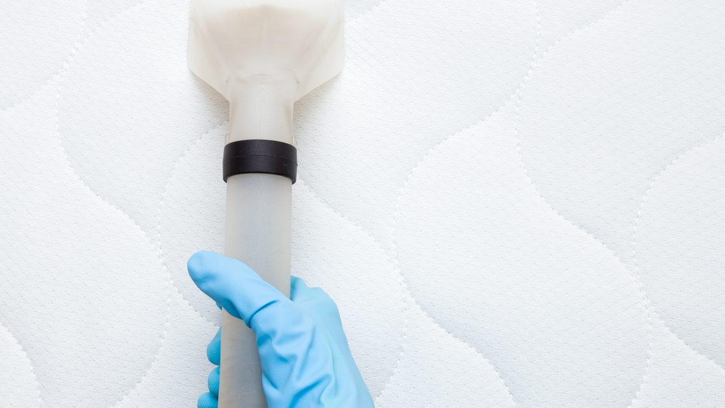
**Question:** I'd like the distance from the camera to the vacuum cleaner nozzle at (x=264, y=56). Measure in m. A rough figure will do. Answer in a sentence.
**Answer:** The vacuum cleaner nozzle at (x=264, y=56) is at a depth of 0.66 m.

**Question:** How far from the camera would you say point (x=534, y=366) is in m? A rough figure will do. Answer in a sentence.
**Answer:** Measured from the camera, point (x=534, y=366) is 0.66 m away.

**Question:** Depth reading at point (x=664, y=377) in m? A rough figure will do. Answer in a sentence.
**Answer:** The camera sees point (x=664, y=377) at a depth of 0.65 m.

**Question:** How far is the clear plastic tube at (x=240, y=349) from where the picture was taken in m? A rough figure will do. Answer in a sentence.
**Answer:** Measured from the camera, the clear plastic tube at (x=240, y=349) is 0.61 m away.

**Question:** Please estimate how far the vacuum cleaner nozzle at (x=264, y=56) lies from point (x=364, y=295). Measure in m. A rough figure will do. Reply in plain English.
**Answer:** Straight-line distance, the vacuum cleaner nozzle at (x=264, y=56) to point (x=364, y=295): 0.15 m.

**Question:** Let me know the depth of point (x=364, y=295). Measure in m. A rough figure will do. Answer in a sentence.
**Answer:** The depth at point (x=364, y=295) is 0.67 m.

**Question:** Estimate the distance from the camera to point (x=202, y=91). Measure in m. A rough figure will do. Answer in a sentence.
**Answer:** Along the camera's viewing axis, point (x=202, y=91) is 0.71 m out.

